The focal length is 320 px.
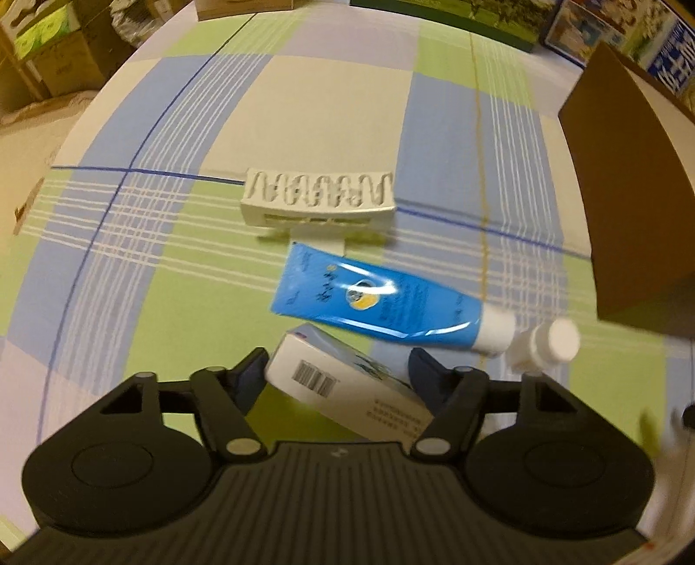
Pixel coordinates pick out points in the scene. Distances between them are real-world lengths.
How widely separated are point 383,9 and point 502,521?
1.645 ft

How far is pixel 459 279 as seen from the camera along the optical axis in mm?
200

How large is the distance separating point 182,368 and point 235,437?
0.130 metres

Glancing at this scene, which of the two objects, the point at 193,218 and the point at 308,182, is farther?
the point at 193,218

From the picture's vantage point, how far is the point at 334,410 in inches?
4.75

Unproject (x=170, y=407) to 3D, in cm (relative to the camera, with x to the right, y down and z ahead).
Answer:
(-5.1, 4.0, 8.3)

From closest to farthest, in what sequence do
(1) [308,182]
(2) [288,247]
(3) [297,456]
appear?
(3) [297,456]
(1) [308,182]
(2) [288,247]

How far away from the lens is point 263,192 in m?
0.167

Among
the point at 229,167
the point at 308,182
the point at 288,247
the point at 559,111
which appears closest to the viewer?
the point at 308,182

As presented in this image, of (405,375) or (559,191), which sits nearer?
(405,375)

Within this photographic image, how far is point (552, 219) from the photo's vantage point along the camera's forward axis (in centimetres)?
22.2

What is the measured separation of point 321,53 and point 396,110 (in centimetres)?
11.6

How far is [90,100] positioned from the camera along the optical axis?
64.7 cm

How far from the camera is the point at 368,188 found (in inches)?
6.77

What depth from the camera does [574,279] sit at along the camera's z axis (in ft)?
0.669

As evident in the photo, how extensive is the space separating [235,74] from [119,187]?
158 mm

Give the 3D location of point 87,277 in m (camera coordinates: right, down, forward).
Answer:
(-0.187, 0.001, 0.187)

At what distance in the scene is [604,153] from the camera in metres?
0.196

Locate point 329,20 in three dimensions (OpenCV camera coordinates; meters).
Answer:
(-0.013, -0.318, 0.312)

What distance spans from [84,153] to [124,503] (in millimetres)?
330

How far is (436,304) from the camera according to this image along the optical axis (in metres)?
0.175

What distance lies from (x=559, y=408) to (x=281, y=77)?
1.050 ft

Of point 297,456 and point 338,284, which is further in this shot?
point 338,284
